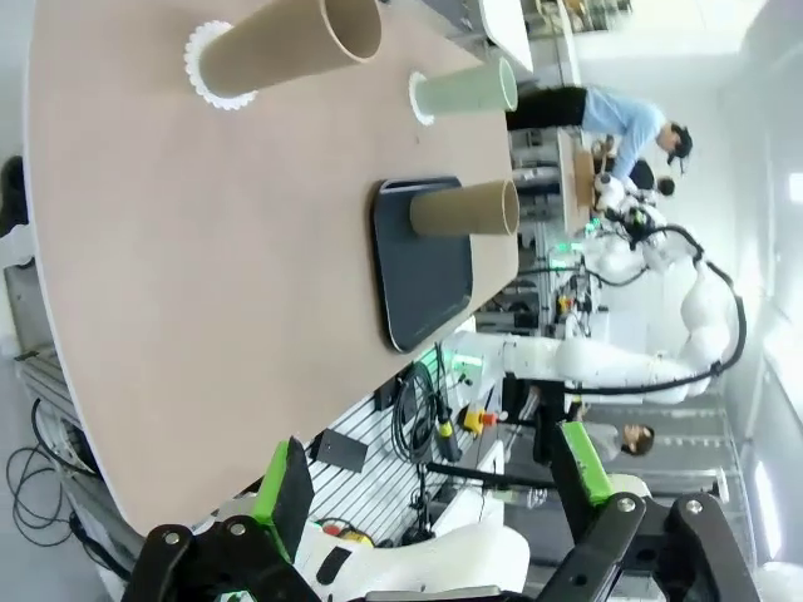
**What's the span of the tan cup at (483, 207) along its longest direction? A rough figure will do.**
17 cm

